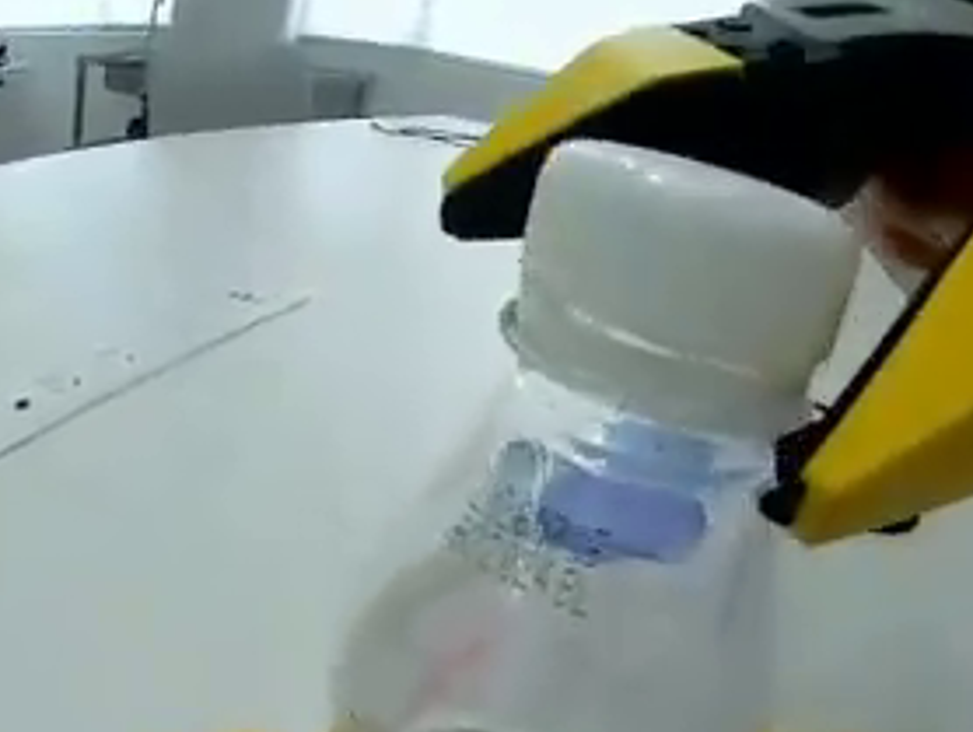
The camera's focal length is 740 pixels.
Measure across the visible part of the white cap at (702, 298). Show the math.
Real size: about 3.0 cm
Opposite edges: (522, 245), (834, 338)
Apparent size = sqrt((834 - 522)^2 + (338 - 245)^2) = 326 px
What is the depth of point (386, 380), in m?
0.41
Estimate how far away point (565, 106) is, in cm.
10.1
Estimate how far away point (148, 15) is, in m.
2.70
